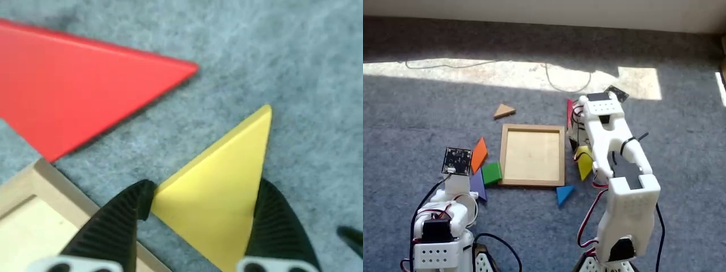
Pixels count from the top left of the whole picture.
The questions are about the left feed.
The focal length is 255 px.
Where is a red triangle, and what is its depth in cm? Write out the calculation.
Location: (74, 104)
Endpoints: (75, 148), (99, 41)
Apparent span = √((99 - 75)² + (148 - 41)²) = 110 px
True span ≈ 3.9 cm
Distance = focal length × true span / apparent span = 255 × 3.9 / 110 = 9.0 cm
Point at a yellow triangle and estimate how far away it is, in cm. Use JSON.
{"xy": [218, 181], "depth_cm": 10.2}
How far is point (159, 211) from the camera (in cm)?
11.0
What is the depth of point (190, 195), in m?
0.10
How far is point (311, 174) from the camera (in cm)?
11.5
